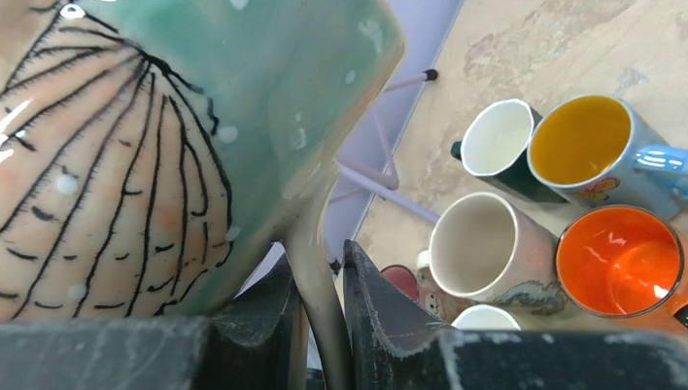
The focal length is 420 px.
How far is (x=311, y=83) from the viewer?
0.085 meters

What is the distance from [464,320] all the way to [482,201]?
10.5cm

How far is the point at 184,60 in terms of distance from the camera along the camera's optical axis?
71 millimetres

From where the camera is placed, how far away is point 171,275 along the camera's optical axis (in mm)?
79

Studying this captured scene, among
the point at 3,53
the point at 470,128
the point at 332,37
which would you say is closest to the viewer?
the point at 3,53

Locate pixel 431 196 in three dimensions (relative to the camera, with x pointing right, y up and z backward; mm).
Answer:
(130, -3, -632)

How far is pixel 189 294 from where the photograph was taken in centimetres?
8.3

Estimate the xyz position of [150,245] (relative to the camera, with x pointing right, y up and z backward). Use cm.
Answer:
(-3.5, -0.9, -7.4)

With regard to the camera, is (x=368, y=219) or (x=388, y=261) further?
(x=368, y=219)

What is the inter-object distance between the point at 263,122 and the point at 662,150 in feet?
1.074

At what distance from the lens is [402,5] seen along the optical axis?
2.556ft

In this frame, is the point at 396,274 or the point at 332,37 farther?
the point at 396,274

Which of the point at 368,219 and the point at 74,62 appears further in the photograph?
the point at 368,219

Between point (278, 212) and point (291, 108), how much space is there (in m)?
0.022

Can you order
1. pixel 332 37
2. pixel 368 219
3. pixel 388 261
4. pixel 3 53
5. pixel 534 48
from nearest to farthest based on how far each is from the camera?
pixel 3 53 → pixel 332 37 → pixel 534 48 → pixel 388 261 → pixel 368 219

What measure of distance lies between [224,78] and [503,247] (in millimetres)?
369

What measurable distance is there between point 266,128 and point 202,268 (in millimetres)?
30

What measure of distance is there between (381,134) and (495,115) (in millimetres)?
308

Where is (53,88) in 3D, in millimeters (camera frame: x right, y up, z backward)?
(-46, 17, -64)

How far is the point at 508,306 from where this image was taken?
0.368 meters

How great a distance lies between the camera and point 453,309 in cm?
44.1

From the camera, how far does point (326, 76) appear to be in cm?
8.6

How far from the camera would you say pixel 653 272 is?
362 mm
